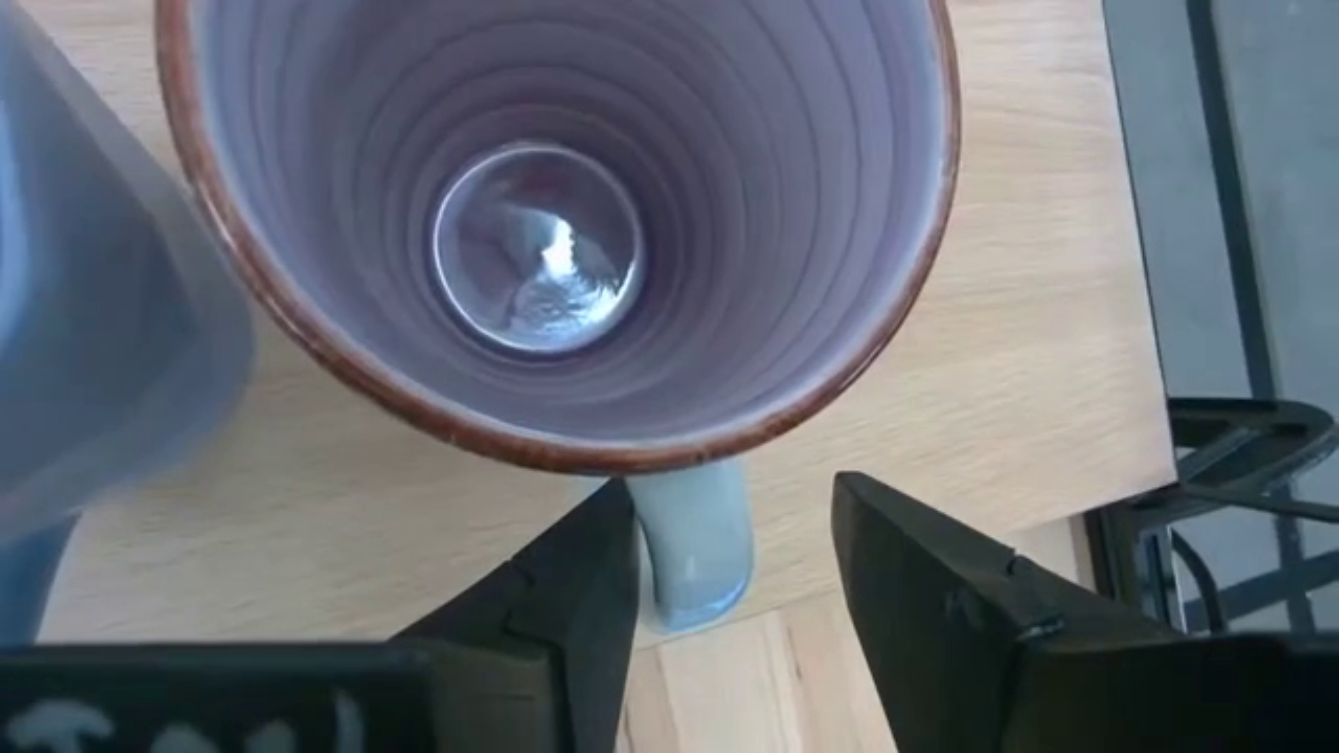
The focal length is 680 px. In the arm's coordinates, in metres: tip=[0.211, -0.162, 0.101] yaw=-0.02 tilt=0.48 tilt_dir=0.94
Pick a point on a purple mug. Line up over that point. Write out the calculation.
Purple mug: at (557, 210)
Where the gripper would land: (634, 461)
Gap right in the image ~ -0.024 m
Gap up in the image ~ 0.056 m
Image right, in the arm's axes = (cos(yaw), sin(yaw)) = (cos(-0.02), sin(-0.02)) = (1.000, -0.020)
Image up, in the arm's axes = (-sin(yaw), cos(yaw)) = (0.020, 1.000)
Move = gap right * image right + gap up * image up = -0.024 * (1.000, -0.020) + 0.056 * (0.020, 1.000) = (-0.023, 0.056) m
Goal = tip + move = (0.211, -0.162) + (-0.023, 0.056) = (0.188, -0.106) m
Distance to move = sqrt((-0.023)**2 + 0.056**2) = 0.061 m
Lined up before the move (within 0.02 m)? 0.061 >= 0.02, so no
